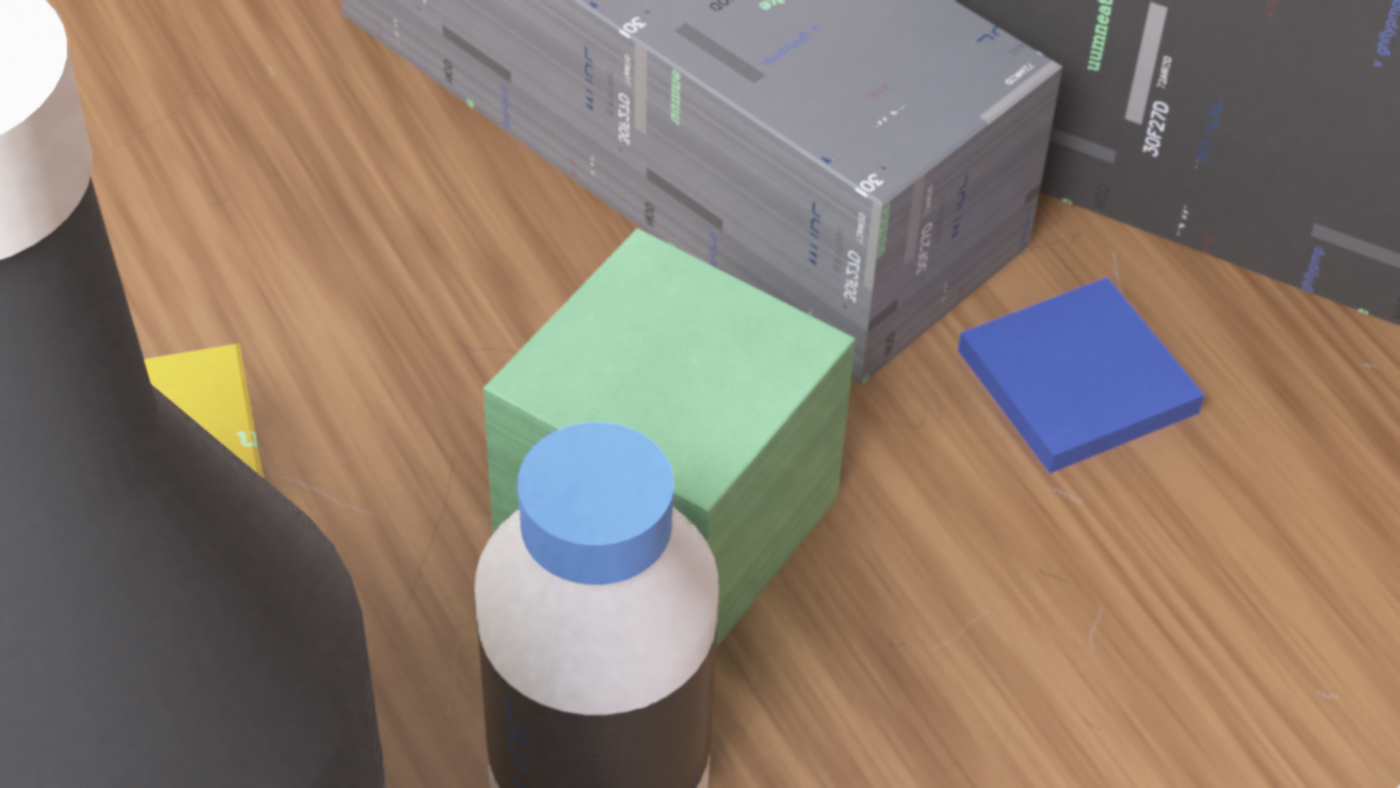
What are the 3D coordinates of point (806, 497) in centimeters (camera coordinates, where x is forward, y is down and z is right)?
(58.5, 2.5, 2.5)

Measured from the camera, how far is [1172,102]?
0.633 metres

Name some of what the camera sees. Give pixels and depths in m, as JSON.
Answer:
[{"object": "bottle", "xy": [597, 622], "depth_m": 0.477}, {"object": "block", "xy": [693, 394], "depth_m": 0.549}]

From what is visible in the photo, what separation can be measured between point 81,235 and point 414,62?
43.2cm

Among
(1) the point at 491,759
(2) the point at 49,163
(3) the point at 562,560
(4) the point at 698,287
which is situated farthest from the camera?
(4) the point at 698,287

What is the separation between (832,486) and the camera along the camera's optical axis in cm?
60.0

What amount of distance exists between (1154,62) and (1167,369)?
0.257 feet

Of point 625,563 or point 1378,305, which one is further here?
point 1378,305

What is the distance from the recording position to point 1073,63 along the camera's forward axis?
0.639 m

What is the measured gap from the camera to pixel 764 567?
1.909ft

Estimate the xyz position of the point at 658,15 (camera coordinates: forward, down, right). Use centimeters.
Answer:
(62.1, -9.6, -1.1)

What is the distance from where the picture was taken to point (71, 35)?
0.710m

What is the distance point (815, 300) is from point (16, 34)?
1.223 feet

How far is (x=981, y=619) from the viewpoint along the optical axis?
58.6 centimetres

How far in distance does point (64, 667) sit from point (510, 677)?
0.188 m

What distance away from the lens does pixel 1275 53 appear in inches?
23.86

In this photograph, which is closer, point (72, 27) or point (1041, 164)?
point (1041, 164)

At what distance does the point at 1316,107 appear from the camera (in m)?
0.612
